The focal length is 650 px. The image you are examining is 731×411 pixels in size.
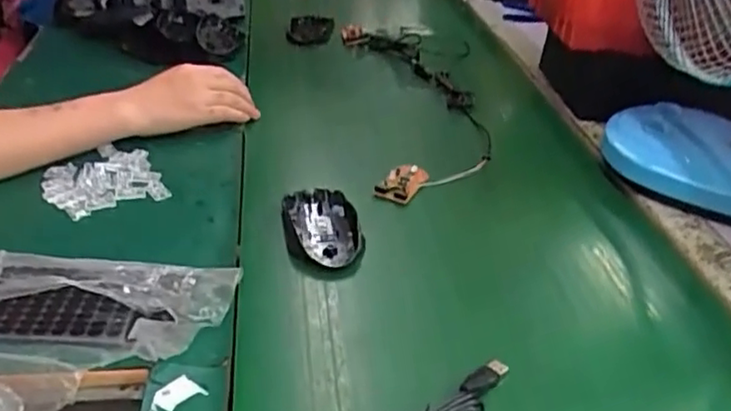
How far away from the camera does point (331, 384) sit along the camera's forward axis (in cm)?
44.3

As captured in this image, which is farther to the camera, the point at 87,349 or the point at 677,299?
the point at 677,299

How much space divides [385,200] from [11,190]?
0.36m

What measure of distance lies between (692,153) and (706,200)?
62mm

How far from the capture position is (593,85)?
844 mm

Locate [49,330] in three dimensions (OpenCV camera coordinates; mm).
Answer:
(-221, 88, 457)

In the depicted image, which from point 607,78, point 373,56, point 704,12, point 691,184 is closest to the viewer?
point 704,12

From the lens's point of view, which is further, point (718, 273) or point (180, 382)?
point (718, 273)

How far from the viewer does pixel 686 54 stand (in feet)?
2.01

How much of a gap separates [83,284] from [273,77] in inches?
20.07

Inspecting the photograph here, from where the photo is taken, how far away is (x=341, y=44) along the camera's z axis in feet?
3.29

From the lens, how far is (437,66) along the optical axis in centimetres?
95.7

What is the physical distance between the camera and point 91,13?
101.4 cm

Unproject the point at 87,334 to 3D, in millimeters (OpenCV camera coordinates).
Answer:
(-193, 90, 456)

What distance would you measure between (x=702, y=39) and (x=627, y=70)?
0.21m

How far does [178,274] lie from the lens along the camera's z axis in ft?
1.68

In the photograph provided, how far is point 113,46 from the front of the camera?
37.64 inches

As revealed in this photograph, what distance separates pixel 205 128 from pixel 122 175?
0.381 feet

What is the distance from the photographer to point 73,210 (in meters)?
0.59

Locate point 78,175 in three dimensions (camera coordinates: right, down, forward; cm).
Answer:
(-27.3, -2.9, 62.4)

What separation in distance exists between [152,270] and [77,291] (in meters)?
0.06

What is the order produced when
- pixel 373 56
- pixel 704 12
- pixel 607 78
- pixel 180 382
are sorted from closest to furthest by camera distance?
pixel 180 382 < pixel 704 12 < pixel 607 78 < pixel 373 56

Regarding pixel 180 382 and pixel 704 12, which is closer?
pixel 180 382
